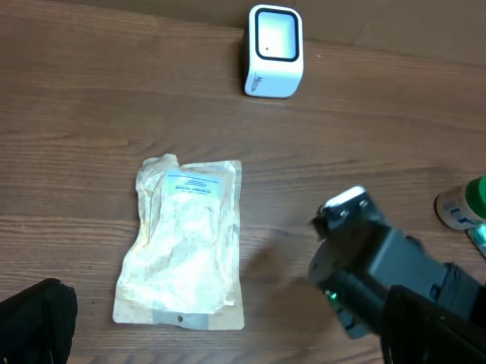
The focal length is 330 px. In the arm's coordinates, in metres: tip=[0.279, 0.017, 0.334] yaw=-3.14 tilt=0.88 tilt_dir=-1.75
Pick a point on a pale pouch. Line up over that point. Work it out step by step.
Pale pouch: at (178, 283)
Spot straight below the gripper: (167, 315)
Offset right in the image ≈ 0.010 m
Offset up in the image ≈ 0.037 m
Image right, in the arm's axes = (cos(yaw), sin(yaw)) = (cos(-3.14), sin(-3.14)) = (-1.000, -0.002)
Image up, in the arm's axes = (-sin(yaw), cos(yaw)) = (0.002, -1.000)
Move = offset right × image right + offset up × image up = 0.010 × (-1.000, -0.002) + 0.037 × (0.002, -1.000) = (-0.010, -0.037) m
Target = tip + move = (0.279, 0.017) + (-0.010, -0.037) = (0.269, -0.020) m
Length of the move = √((-0.010)² + (-0.037)²) = 0.038 m
Lined up before moving (within 0.02 m)? 0.038 ≥ 0.02, so no
